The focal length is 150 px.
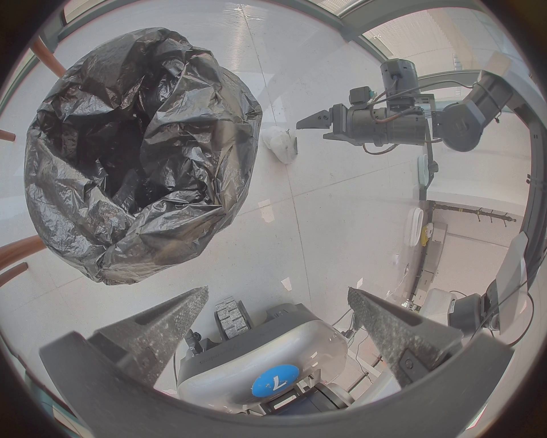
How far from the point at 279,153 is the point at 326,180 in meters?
0.235

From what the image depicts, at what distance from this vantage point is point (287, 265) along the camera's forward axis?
0.479 m

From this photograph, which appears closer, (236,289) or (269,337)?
(269,337)

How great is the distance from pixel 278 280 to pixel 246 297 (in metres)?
0.116

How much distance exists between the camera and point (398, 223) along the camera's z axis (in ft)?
3.217

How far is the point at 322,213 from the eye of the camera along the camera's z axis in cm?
51.8

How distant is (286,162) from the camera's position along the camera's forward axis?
14.64 inches

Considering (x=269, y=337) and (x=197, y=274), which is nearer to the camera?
(x=269, y=337)

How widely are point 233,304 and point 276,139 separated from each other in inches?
16.28

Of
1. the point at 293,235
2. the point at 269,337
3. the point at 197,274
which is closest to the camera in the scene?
the point at 269,337

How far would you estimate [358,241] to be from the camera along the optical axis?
2.228 ft

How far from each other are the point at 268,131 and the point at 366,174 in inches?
21.08

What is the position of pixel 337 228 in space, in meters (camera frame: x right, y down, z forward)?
(0.265, 0.036, 0.576)

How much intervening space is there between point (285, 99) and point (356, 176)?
1.421 ft

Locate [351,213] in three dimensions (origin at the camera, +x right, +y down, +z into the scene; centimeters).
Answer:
(34.7, -2.5, 60.8)

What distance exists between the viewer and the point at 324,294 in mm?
622

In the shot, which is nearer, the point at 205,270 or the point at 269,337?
the point at 269,337

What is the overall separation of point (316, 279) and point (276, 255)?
0.815 ft

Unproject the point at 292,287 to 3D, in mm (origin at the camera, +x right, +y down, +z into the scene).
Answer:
(71, 248, 508)

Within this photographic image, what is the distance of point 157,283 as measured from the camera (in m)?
0.294

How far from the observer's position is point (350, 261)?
0.675 meters

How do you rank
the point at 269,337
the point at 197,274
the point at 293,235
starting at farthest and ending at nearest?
the point at 293,235 > the point at 197,274 > the point at 269,337

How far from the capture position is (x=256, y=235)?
409 mm
